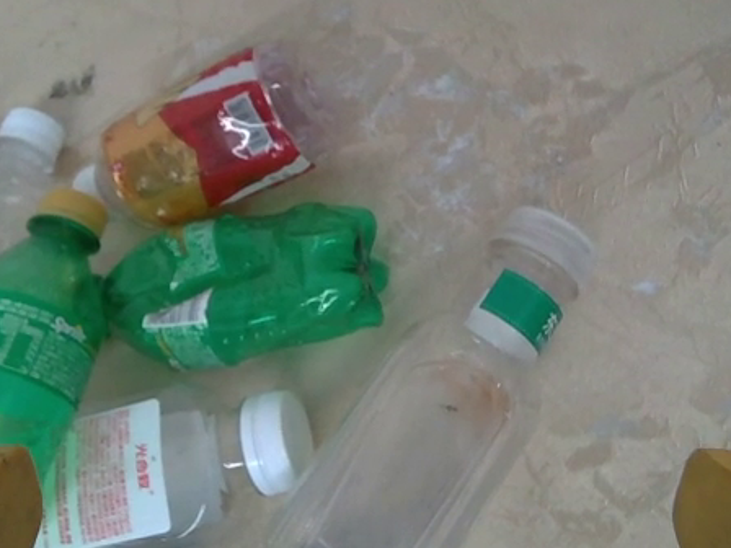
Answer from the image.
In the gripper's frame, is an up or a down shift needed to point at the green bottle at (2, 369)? For pointing at the green bottle at (2, 369), the required vertical shift in the gripper's frame is down.
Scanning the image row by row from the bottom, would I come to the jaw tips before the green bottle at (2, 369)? Yes.
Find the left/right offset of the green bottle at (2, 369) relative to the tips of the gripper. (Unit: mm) Roughly 127 mm to the left for the green bottle at (2, 369).
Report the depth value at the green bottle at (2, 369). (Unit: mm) That's 229 mm.
